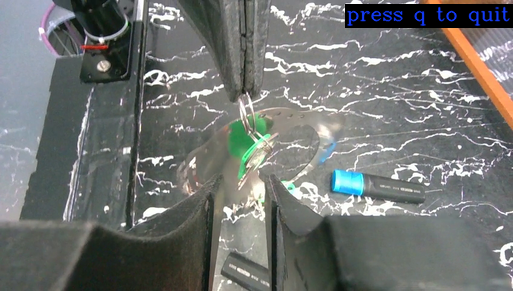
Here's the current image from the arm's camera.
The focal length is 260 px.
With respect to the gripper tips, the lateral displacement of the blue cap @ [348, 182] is eleven centimetres right.
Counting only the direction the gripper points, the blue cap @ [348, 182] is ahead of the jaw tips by eight centimetres.
